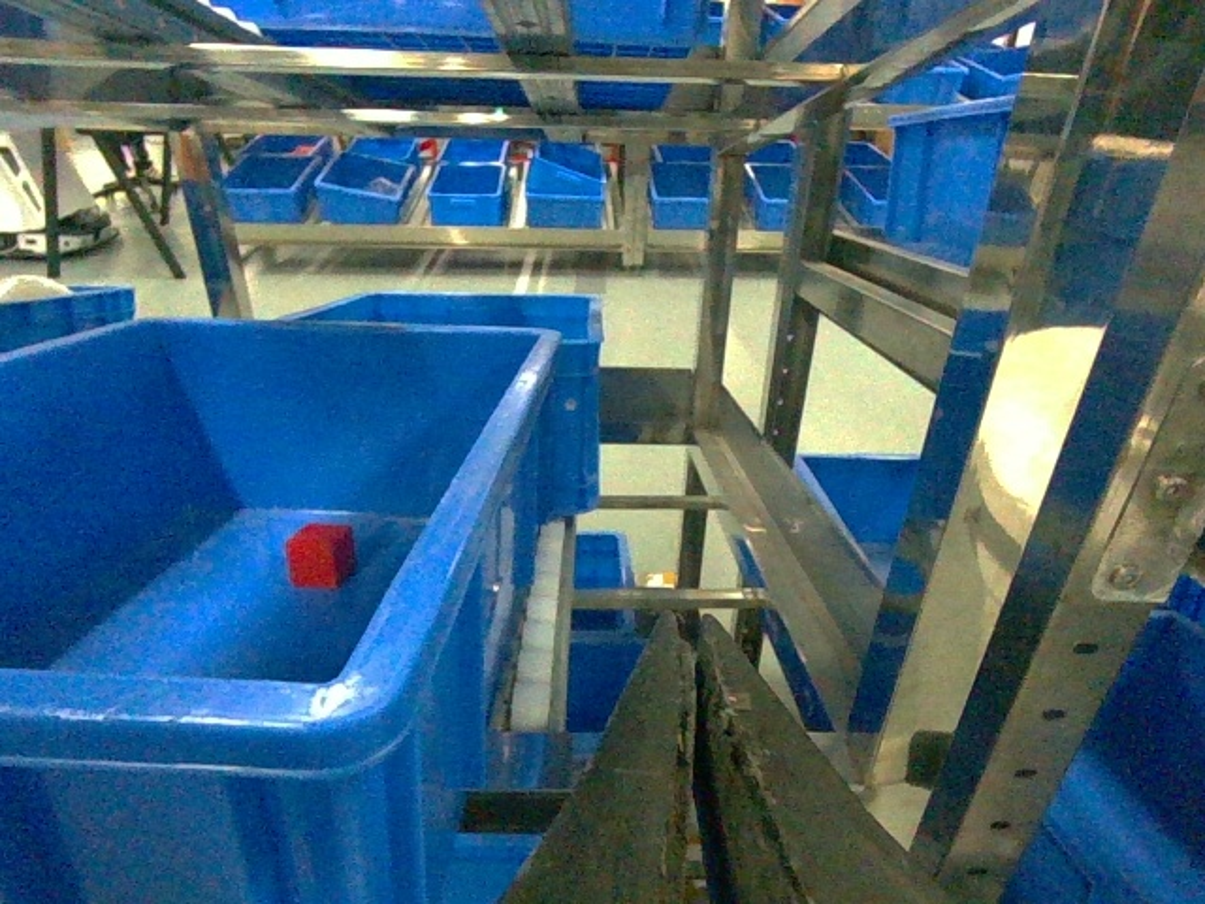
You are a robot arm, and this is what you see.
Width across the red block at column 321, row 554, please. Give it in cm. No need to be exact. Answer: 5
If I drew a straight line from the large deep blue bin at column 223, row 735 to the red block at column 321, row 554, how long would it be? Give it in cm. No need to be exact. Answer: 39
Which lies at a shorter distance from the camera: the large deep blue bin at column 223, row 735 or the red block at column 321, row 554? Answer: large deep blue bin
